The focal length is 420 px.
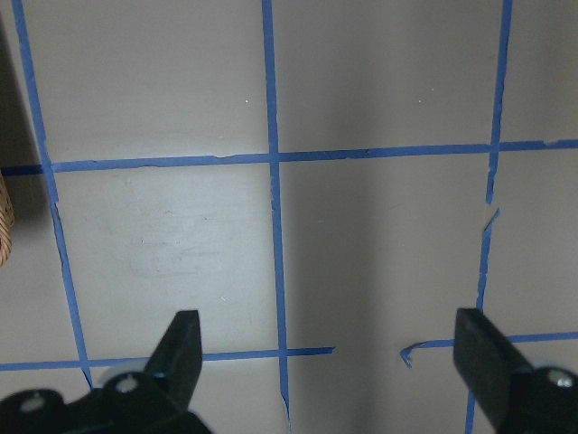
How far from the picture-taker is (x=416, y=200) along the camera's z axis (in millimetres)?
469

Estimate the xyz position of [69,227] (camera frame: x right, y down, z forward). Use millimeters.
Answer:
(-248, 13, 460)

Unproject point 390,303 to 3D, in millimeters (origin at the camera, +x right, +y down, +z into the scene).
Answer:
(112, 104, 501)

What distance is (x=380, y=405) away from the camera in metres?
0.539

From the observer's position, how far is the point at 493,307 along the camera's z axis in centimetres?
50.9

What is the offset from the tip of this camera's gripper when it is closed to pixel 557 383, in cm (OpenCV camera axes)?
(4.8, 0.0, -6.4)

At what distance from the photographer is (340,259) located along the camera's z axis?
48.4 centimetres

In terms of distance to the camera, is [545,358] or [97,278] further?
[545,358]

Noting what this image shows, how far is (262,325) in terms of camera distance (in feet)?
1.647

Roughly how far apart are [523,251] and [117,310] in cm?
47.6

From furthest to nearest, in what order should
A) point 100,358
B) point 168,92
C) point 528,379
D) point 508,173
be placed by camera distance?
point 100,358 > point 508,173 > point 168,92 > point 528,379

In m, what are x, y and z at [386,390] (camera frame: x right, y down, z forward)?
(0.114, 0.221, 0.533)

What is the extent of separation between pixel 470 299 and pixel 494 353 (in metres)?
0.424

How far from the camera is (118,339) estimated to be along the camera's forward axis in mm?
499

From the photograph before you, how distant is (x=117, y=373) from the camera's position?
49.9 cm

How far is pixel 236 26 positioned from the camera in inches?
16.32

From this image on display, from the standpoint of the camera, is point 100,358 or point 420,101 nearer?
point 420,101

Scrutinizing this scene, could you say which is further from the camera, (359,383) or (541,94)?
(359,383)

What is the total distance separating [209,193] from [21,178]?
0.649 ft

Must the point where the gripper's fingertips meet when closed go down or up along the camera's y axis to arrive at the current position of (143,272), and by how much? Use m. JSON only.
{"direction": "down", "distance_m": 0.026}

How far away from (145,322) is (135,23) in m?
0.324

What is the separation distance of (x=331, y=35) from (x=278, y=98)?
80 millimetres

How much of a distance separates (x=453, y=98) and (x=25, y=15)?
43.2 cm

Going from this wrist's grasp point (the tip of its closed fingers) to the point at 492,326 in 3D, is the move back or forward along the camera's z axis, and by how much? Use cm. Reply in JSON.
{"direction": "back", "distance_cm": 3.3}

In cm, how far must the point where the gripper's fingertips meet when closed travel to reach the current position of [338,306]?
35.0

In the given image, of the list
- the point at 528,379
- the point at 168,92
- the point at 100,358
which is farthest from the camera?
the point at 100,358

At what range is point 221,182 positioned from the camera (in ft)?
1.491
